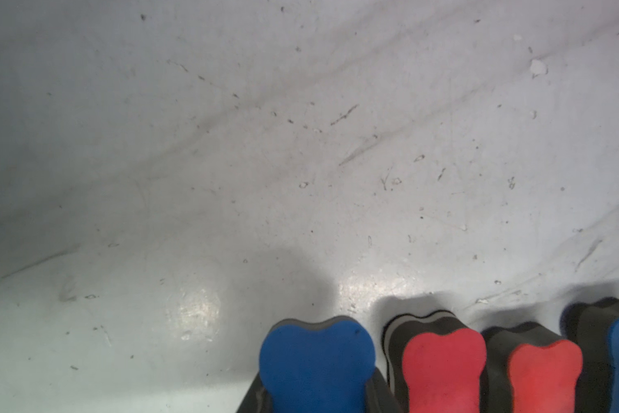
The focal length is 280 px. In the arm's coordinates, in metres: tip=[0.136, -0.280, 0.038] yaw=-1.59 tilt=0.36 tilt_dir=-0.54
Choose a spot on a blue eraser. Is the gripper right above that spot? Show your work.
Blue eraser: at (316, 383)
Spot straight below the gripper: (312, 378)
Offset right in the picture ≈ -0.002 m
Offset up in the picture ≈ 0.010 m
Picture right, in the arm's axes = (cos(yaw), sin(yaw)) = (cos(-1.59), sin(-1.59)) = (-0.019, -1.000)
Picture up, in the arm's axes = (-sin(yaw), cos(yaw)) = (1.000, -0.019)
Move = offset right × picture right + offset up × picture up = -0.002 × (-0.019, -1.000) + 0.010 × (1.000, -0.019) = (0.010, 0.002) m
New position = tip + move = (0.136, -0.280) + (0.010, 0.002) = (0.146, -0.278) m
Distance to move = √(0.010² + 0.002²) = 0.010 m
Lined up (within 0.02 m)? 0.010 < 0.02, so yes
